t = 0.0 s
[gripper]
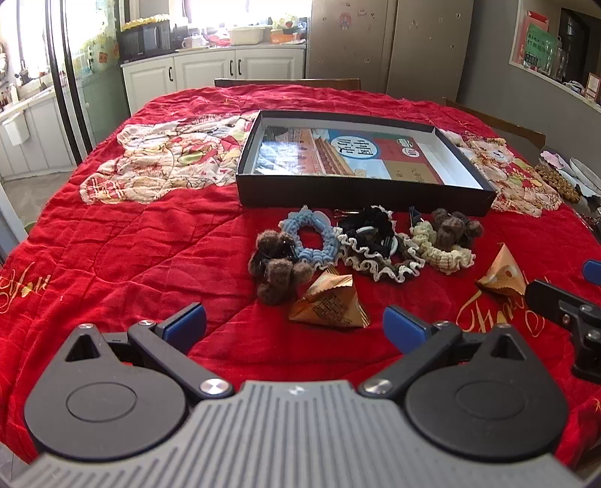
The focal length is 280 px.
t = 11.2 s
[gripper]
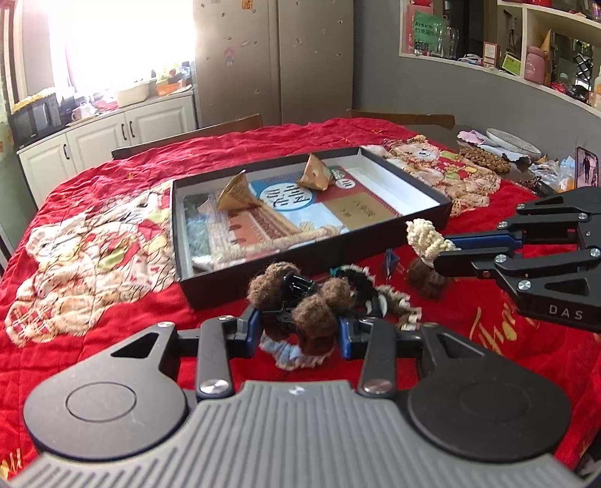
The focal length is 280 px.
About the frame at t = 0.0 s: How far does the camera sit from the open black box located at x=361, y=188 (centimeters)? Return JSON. {"value_cm": 29.0}
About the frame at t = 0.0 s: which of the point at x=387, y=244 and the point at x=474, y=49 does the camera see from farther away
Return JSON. {"value": "point at x=474, y=49"}
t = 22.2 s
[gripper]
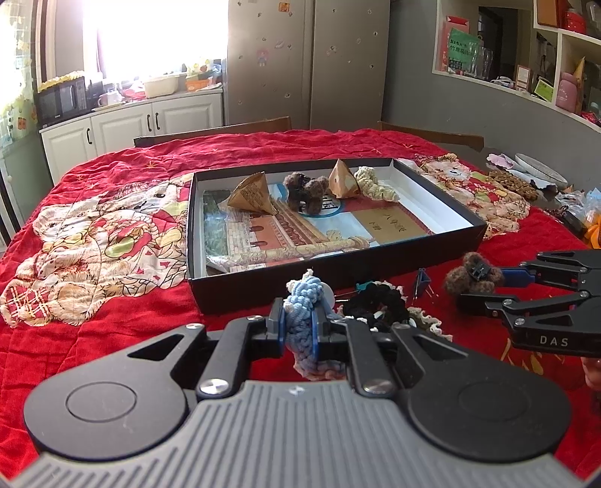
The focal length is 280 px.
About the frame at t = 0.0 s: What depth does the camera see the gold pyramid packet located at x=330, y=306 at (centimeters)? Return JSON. {"value_cm": 19.1}
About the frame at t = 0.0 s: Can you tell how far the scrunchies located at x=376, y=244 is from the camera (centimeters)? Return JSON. {"value_cm": 24.0}
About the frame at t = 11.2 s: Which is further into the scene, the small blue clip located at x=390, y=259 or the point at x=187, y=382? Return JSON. {"value": "small blue clip located at x=390, y=259"}
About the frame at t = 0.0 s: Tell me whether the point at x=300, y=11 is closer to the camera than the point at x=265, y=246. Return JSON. {"value": false}
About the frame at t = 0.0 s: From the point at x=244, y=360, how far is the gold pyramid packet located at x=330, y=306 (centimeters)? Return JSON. {"value_cm": 7.3}
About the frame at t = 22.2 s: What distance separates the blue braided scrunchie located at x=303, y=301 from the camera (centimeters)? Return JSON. {"value_cm": 14.1}
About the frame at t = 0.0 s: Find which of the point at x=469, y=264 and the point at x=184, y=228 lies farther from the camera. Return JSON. {"value": "point at x=184, y=228"}
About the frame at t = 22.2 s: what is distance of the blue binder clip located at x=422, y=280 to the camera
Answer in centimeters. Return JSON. {"value_cm": 23.6}
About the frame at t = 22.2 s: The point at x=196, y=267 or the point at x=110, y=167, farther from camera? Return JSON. {"value": "point at x=110, y=167"}
